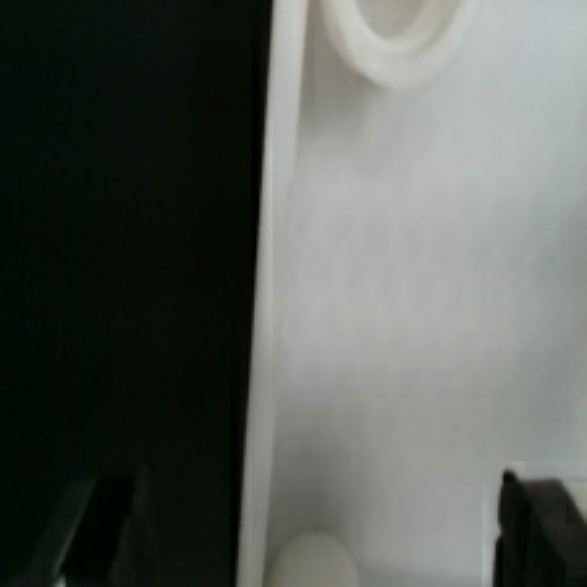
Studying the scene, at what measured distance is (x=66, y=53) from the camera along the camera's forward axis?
0.107 metres

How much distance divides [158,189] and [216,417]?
0.043 metres

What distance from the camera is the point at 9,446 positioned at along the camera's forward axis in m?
0.127

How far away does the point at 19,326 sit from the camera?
120 millimetres

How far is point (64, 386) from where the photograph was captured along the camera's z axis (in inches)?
4.90

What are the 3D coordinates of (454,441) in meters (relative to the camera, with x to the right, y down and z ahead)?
(0.051, 0.028, 0.134)

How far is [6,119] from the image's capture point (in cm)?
11.0

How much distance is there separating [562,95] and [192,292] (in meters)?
0.108

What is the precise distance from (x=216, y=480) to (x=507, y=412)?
3.71 inches

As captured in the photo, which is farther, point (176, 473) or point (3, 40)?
point (176, 473)

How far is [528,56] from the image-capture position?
0.112 meters

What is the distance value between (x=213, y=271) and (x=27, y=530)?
0.079 meters

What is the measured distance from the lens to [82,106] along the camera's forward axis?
0.110m

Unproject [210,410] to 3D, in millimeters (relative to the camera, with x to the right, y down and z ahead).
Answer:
(-27, 21, 129)

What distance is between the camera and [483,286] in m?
0.124

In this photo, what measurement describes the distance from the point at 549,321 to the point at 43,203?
0.149 metres

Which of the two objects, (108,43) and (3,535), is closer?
(108,43)

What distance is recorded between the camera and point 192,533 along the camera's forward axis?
0.450 feet

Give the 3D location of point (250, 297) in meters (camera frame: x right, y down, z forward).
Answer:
(-0.014, 0.001, 0.122)

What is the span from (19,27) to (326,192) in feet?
0.272
